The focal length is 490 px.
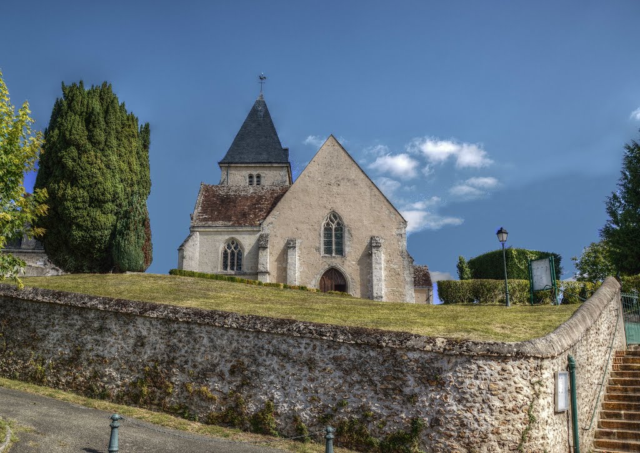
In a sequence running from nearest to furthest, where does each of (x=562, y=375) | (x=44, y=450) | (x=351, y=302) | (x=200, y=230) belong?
(x=44, y=450), (x=562, y=375), (x=351, y=302), (x=200, y=230)

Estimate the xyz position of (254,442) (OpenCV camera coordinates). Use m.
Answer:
(-1.17, 3.86, 8.80)

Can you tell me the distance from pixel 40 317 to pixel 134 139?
15767 millimetres

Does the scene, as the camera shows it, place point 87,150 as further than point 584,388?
Yes

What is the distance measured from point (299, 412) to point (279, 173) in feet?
121

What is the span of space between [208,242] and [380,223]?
10681 millimetres

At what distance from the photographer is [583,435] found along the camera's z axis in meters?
10.3

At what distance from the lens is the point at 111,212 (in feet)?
75.7

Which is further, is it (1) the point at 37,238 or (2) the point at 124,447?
(1) the point at 37,238

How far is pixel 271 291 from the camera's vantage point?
878 inches

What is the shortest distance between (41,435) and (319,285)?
21918mm

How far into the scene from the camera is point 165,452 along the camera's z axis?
26.2ft

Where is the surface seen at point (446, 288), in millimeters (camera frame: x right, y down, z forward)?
(8312, 4064, 32375)

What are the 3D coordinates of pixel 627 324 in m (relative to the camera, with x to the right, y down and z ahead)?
(9.51, 3.04, 15.27)

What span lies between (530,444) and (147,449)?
6403 mm

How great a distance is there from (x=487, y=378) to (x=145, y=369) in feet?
22.3

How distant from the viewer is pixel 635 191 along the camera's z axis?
29.0m

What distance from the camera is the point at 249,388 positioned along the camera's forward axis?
9.52 m

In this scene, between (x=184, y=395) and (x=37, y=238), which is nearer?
(x=184, y=395)

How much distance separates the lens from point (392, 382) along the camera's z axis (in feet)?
28.6

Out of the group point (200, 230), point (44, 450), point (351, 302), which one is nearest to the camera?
point (44, 450)

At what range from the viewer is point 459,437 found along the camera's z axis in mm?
8273

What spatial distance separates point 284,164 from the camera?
44.2 metres
